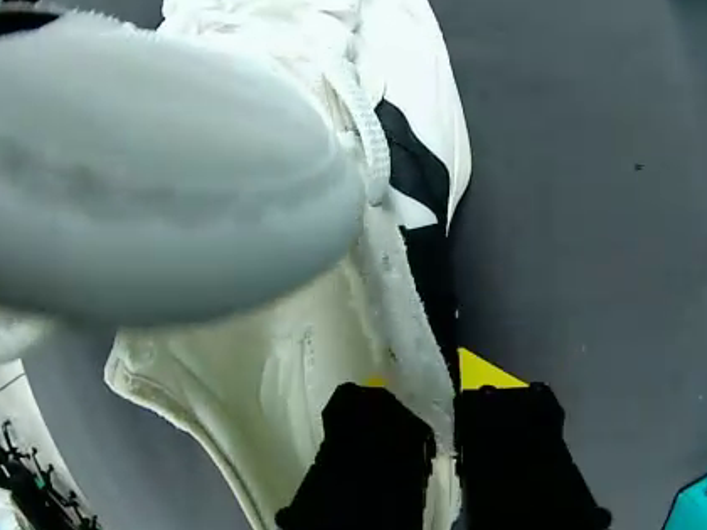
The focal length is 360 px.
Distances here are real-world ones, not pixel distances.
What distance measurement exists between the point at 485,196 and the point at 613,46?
117mm

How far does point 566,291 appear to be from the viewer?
14.8 centimetres

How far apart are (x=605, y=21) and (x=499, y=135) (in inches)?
3.98

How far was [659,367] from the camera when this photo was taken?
0.140 meters

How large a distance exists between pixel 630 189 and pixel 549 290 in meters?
0.068

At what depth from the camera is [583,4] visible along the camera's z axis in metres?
0.123

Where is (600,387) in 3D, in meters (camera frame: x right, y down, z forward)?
(0.127, 0.073, 0.149)

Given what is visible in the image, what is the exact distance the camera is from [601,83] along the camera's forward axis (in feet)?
0.424

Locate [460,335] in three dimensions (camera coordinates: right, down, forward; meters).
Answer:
(0.050, 0.035, 0.162)

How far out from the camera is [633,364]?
144 millimetres

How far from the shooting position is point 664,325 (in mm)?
137

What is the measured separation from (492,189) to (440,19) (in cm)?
9.3

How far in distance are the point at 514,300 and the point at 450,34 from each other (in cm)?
13.6

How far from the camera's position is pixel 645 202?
132 mm

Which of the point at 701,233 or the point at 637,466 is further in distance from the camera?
the point at 637,466

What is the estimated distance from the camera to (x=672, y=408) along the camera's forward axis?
0.140m

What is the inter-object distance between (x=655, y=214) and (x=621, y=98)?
0.216 feet

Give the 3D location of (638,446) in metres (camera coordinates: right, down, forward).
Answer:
(0.166, 0.126, 0.148)

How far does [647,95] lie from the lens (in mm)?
123
